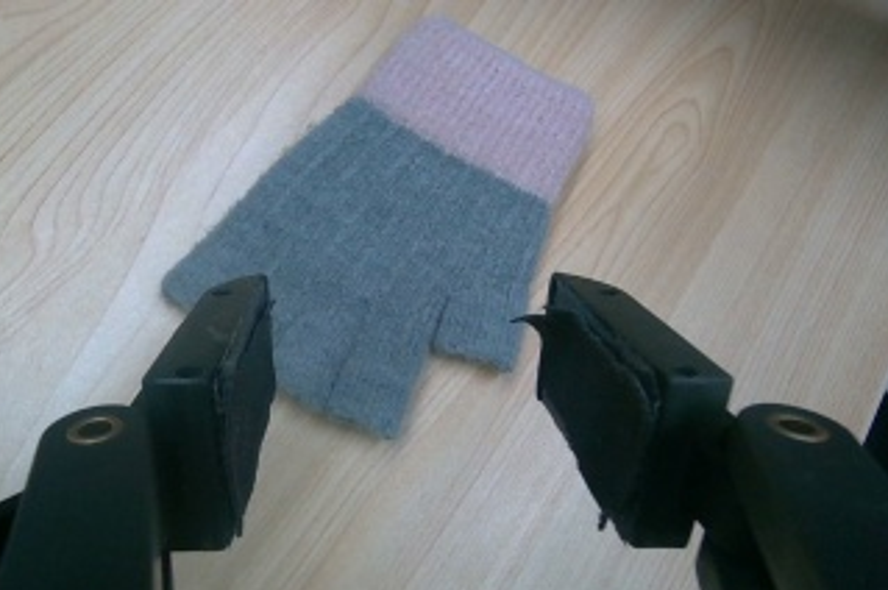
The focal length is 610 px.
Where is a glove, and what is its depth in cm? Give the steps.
Pixel: (391, 224)
Edges: (310, 131), (520, 335)
Size in pixels = sqrt((520 - 310)**2 + (335 - 131)**2) = 293 px
Actual size ~ 10.5 cm
Distance = focal length * actual size / size in pixels = 610 * 10.5 / 293 = 21.9 cm
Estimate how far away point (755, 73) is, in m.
0.27
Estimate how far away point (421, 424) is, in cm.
20.2
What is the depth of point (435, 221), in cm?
21.7
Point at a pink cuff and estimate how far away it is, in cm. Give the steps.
Pixel: (452, 87)
Edges: (390, 55), (578, 156)
Size in pixels = sqrt((578 - 390)**2 + (156 - 55)**2) = 213 px
Actual size ~ 8.6 cm
Distance = focal length * actual size / size in pixels = 610 * 8.6 / 213 = 24.6 cm
